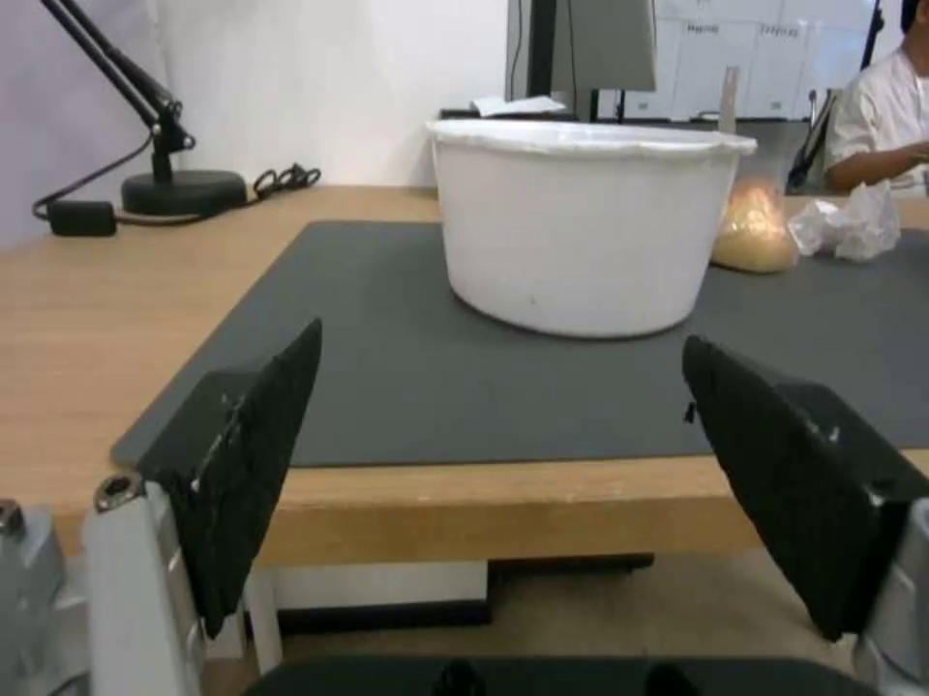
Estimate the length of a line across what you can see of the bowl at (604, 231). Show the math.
True size ≈ 18.1 cm
Edge pixels: (442, 222), (714, 238)
Apparent size = sqrt((714 - 442)^2 + (238 - 222)^2) = 272 px
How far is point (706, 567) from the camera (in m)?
1.259
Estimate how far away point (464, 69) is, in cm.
79.8
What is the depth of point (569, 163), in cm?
25.9
